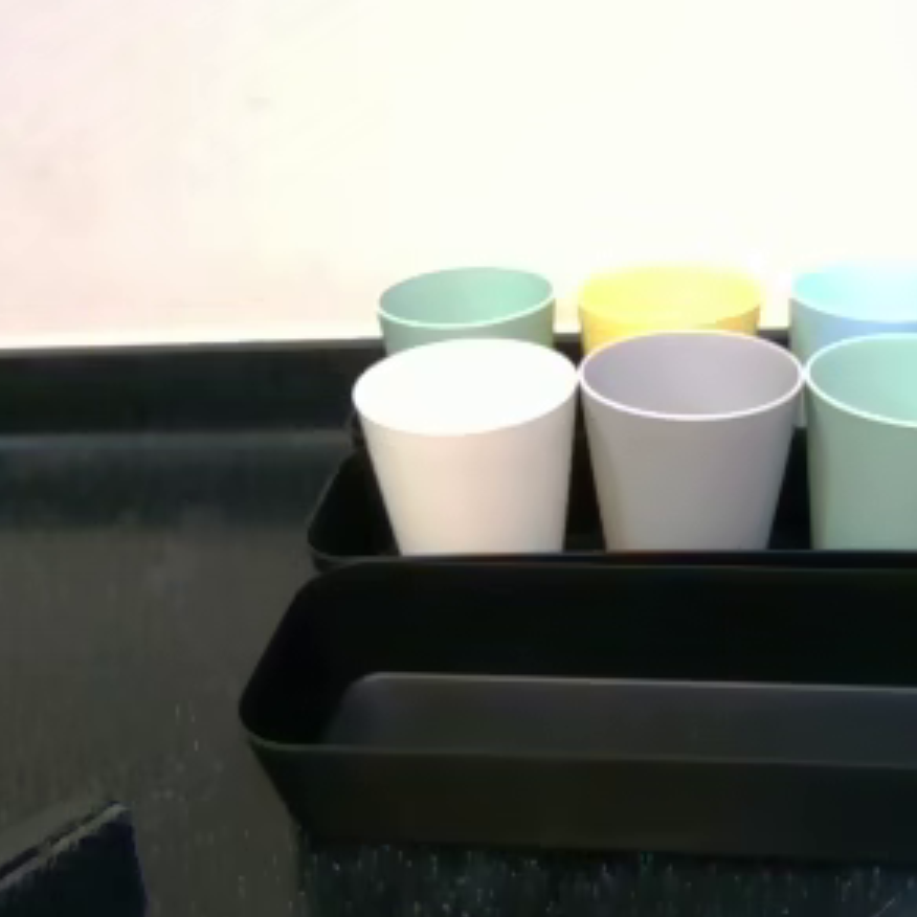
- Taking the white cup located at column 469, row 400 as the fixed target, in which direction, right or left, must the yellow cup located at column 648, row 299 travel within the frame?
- Left.
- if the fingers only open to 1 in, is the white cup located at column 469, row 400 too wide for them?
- Yes.
